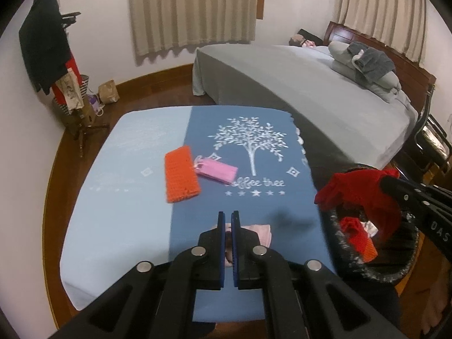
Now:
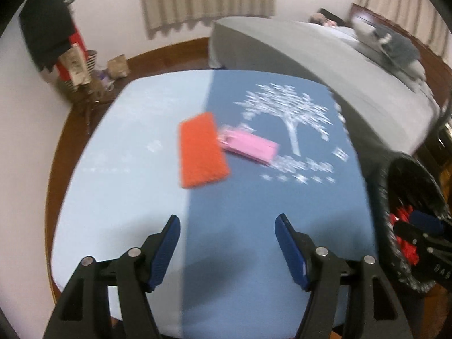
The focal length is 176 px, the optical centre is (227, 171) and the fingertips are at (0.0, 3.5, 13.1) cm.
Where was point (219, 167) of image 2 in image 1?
[194, 187]
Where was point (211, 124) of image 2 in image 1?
[188, 155]
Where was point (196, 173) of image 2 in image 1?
[178, 191]
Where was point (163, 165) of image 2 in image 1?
[153, 186]
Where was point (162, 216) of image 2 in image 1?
[153, 224]
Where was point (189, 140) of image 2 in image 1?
[172, 167]
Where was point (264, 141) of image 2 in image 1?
[227, 166]
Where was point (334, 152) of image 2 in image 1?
[287, 170]
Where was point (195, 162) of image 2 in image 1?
[177, 183]
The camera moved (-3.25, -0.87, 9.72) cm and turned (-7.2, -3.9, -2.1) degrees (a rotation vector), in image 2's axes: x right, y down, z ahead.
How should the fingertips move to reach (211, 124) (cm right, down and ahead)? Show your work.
Same point in image 1: (188, 155)
Lens distortion: too large to triangulate
Depth ≈ 29.0 cm
Right of the camera ≈ -2.6 cm
Down from the camera ≈ -8.0 cm
Offset = (right, down, depth) - fingertips = (-2.6, -8.0, 29.0) - (0.0, 3.5, 13.1) = (-2.6, -11.5, 15.9) cm
Is that point where the fingertips would close? no
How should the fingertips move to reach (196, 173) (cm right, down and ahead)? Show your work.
Same point in image 1: (178, 191)
Lens distortion: small
Without the rotation = (178, 191) rotated by (7.2, 3.9, 2.1) degrees = (191, 167)
Parallax in y = 167 - 173 = -6 px, too small to triangulate
Depth ≈ 25.0 cm
Right of the camera = (x - centre x) × depth / focal length = (196 - 227) × 25.0 / 176 = -4.4 cm
Down from the camera = (y - centre y) × depth / focal length = (173 - 171) × 25.0 / 176 = 0.3 cm
Offset = (right, down, depth) - fingertips = (-4.4, 0.3, 25.0) - (0.0, 3.5, 13.1) = (-4.4, -3.2, 11.9) cm
Is that point where the fingertips would close? no
